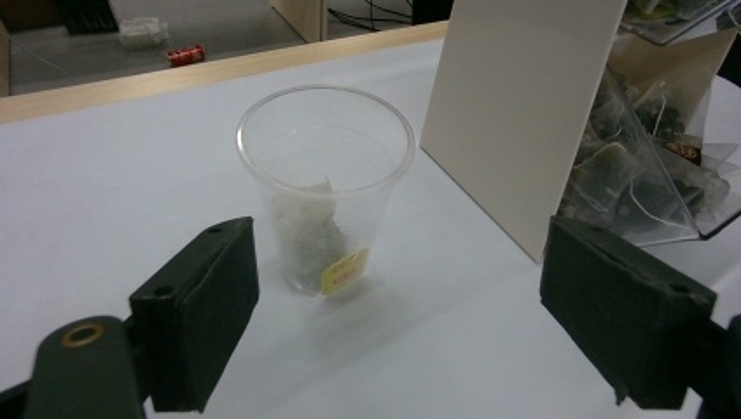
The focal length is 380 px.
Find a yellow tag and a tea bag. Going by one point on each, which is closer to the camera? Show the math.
Yellow tag: pixel (343, 269), depth ~ 19.1 cm
Tea bag: pixel (308, 240), depth ~ 16.0 cm
Compare the depths: 16.0 < 19.1
Closer: tea bag
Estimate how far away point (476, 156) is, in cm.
24.8
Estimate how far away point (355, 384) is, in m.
0.18
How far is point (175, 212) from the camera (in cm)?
23.5
